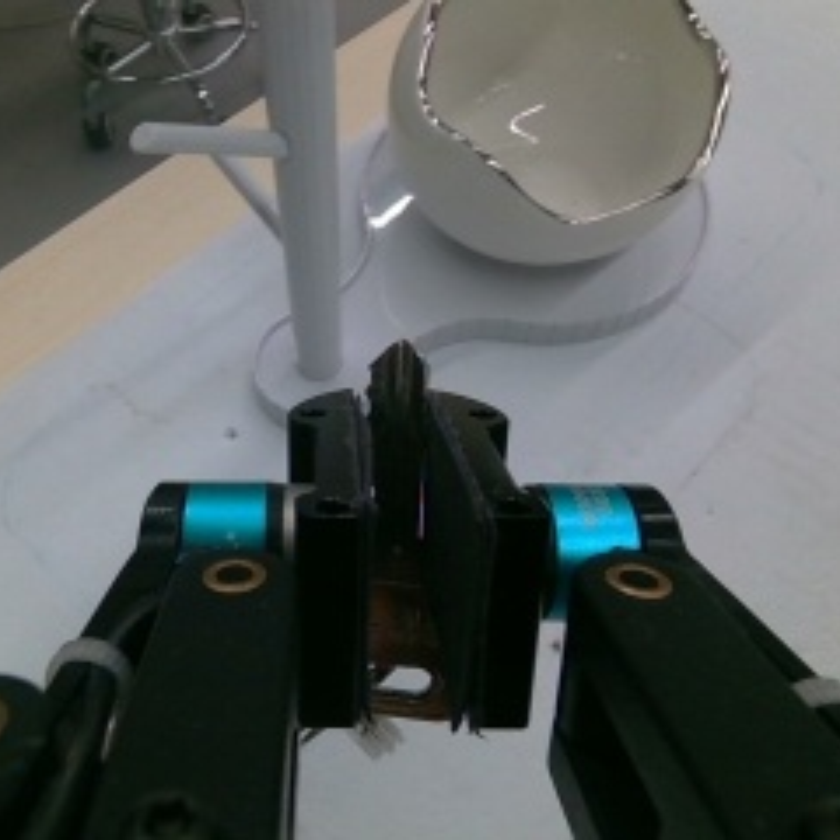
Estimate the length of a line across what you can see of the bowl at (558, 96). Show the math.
Real size: about 13.0 cm
Edge pixels: (390, 133), (719, 133)
Size in pixels = 719 - 390 = 329 px
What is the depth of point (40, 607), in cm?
29.4
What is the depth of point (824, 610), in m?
0.279
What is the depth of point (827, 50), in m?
0.436
